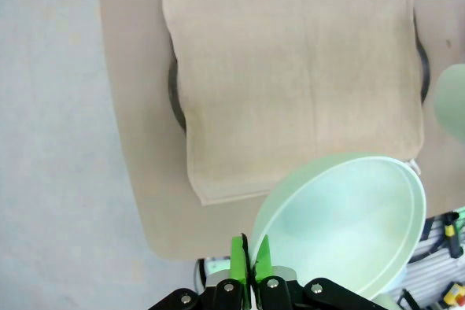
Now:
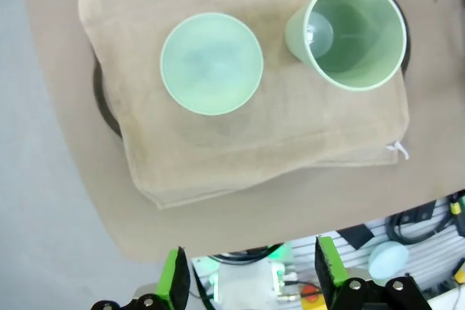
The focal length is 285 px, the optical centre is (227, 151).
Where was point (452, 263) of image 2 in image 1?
[442, 285]
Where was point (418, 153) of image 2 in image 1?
[425, 173]
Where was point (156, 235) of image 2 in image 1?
[193, 230]
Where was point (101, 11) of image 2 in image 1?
[182, 13]
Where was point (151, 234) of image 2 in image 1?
[188, 228]
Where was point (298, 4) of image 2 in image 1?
[346, 37]
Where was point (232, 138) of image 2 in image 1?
[281, 143]
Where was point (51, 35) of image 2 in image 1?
[129, 25]
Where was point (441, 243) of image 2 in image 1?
[434, 264]
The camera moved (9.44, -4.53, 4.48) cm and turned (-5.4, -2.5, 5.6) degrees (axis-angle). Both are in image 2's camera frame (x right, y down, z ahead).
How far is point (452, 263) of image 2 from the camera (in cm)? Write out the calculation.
Same point in image 1: (442, 285)
Lens distortion: too large to triangulate
Depth by eye ~ 74.1 cm
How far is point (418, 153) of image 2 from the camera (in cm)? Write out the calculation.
Same point in image 1: (425, 173)
Lens distortion: too large to triangulate
Depth by eye ~ 45.5 cm
